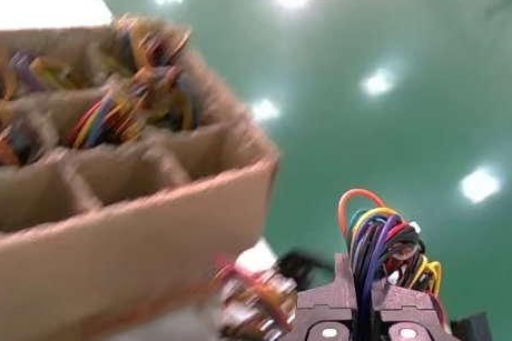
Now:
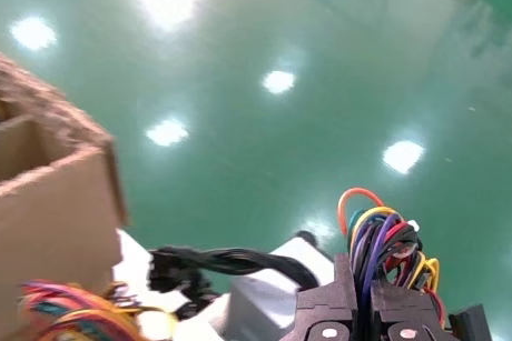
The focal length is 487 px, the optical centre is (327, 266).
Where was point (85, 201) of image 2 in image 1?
[251, 200]
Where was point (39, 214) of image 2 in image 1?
[222, 204]
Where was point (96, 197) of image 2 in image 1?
[259, 198]
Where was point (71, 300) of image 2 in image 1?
[251, 278]
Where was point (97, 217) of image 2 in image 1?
[254, 211]
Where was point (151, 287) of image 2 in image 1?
[278, 272]
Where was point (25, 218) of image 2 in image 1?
[214, 205]
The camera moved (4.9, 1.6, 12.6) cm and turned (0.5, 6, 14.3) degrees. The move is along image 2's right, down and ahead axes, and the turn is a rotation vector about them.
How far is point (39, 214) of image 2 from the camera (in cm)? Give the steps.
Match in image 1: (222, 204)
Lens distortion: small
With the camera's turn undone = (222, 204) rotated by (-0.5, -6, -14.3) degrees = (156, 242)
Parallax in x = 156 − 39 = 117 px
Pixels from centre = 156 − 327 = -171 px
Depth = (focal length × move right − pixels from centre × move ahead) / parallax = (487 × 4.9 − (-171) × 12.6) / 117 = (2386.3 − (-2154.6)) / 117 = 4540.9 / 117 = 38.8 cm
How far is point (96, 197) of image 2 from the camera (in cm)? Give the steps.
Match in image 1: (259, 198)
Lens distortion: small
With the camera's turn undone = (259, 198) rotated by (-0.5, -6, -14.3) degrees = (192, 227)
Parallax in x = 192 − 96 = 96 px
Pixels from centre = 192 − 327 = -135 px
Depth = (focal length × move right − pixels from centre × move ahead) / parallax = (487 × 4.9 − (-135) × 12.6) / 96 = (2386.3 − (-1701)) / 96 = 4087.3 / 96 = 42.6 cm
